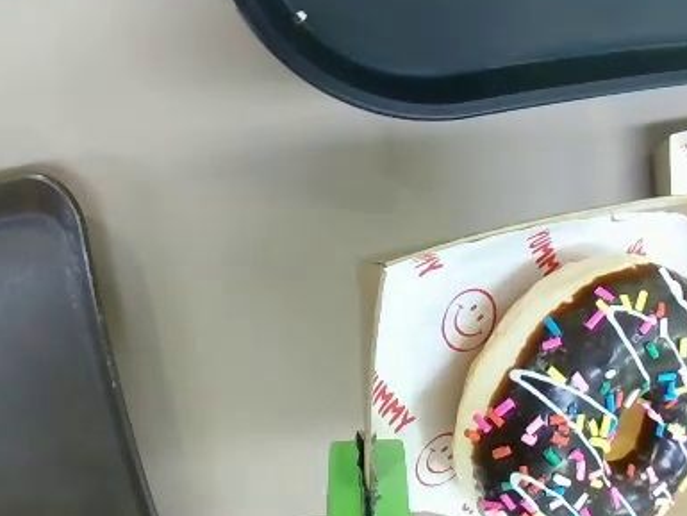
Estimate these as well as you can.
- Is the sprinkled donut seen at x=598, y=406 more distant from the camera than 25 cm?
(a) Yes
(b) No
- b
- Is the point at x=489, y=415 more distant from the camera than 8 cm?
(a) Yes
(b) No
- a
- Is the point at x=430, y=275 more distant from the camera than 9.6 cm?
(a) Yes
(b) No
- a
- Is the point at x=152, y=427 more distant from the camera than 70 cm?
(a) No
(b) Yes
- a
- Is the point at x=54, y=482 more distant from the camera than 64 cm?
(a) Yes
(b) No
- b
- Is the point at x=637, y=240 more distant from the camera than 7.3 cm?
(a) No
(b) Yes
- b
